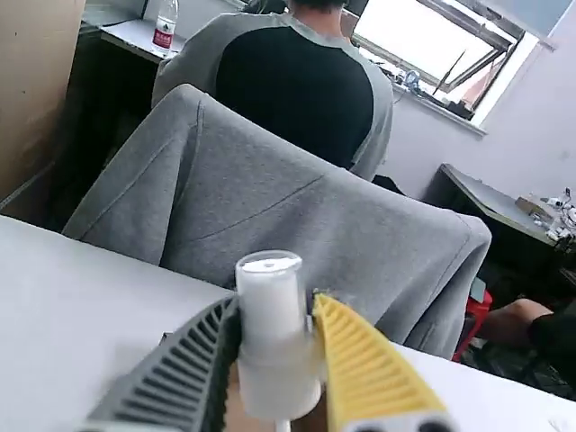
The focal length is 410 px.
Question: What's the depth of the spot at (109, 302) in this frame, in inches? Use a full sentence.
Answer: The spot at (109, 302) sits 15.8 inches from the camera.

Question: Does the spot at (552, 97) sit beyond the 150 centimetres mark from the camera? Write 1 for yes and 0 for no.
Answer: 1

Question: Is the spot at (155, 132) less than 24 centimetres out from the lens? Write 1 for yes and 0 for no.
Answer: 0

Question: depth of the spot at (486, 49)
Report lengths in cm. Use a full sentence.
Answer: Relative to the camera, the spot at (486, 49) sits at a depth of 184.5 centimetres.

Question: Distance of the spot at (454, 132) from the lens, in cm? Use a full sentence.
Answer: Seen from the camera, the spot at (454, 132) lies at a depth of 192.5 centimetres.

